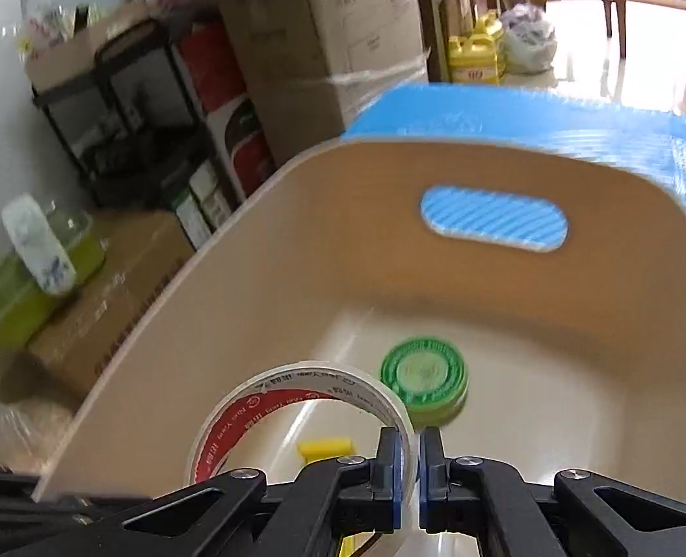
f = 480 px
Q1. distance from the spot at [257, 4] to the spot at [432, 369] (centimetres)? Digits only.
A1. 86.6

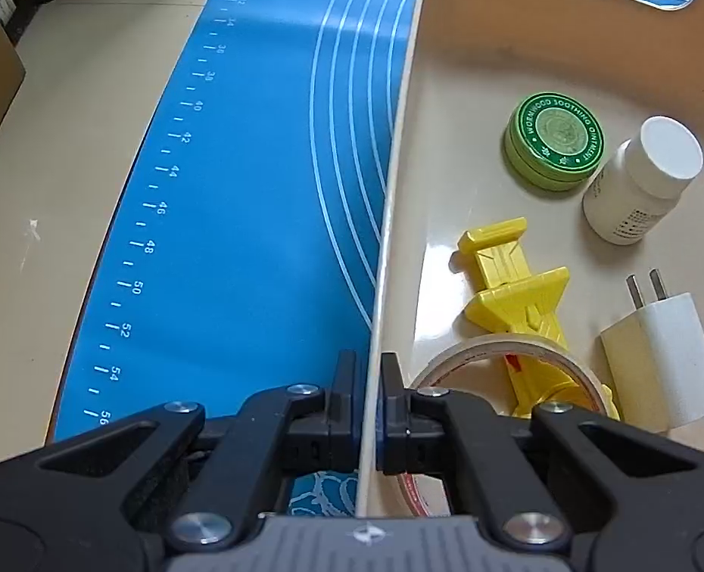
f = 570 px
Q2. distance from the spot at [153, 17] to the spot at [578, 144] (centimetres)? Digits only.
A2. 86.2

